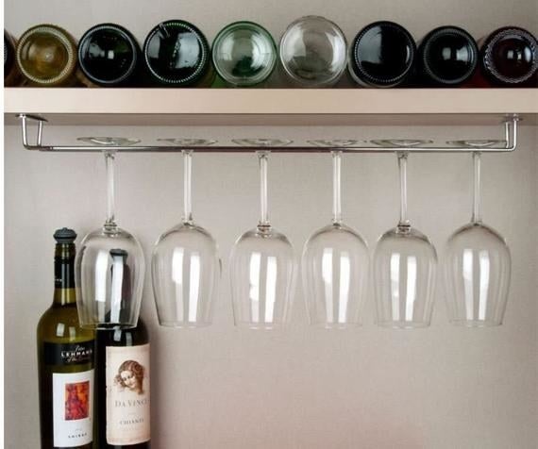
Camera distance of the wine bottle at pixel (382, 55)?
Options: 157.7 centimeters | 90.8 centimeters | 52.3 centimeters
157.7 centimeters
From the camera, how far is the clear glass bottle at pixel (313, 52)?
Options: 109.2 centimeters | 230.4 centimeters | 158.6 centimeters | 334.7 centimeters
158.6 centimeters
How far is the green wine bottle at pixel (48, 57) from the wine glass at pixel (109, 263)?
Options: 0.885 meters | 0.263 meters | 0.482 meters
0.263 meters
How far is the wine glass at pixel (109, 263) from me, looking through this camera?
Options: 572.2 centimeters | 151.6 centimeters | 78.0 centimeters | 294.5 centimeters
151.6 centimeters
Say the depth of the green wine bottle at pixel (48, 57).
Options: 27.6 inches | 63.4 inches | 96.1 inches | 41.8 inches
63.4 inches
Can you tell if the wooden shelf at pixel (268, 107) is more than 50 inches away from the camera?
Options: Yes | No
Yes
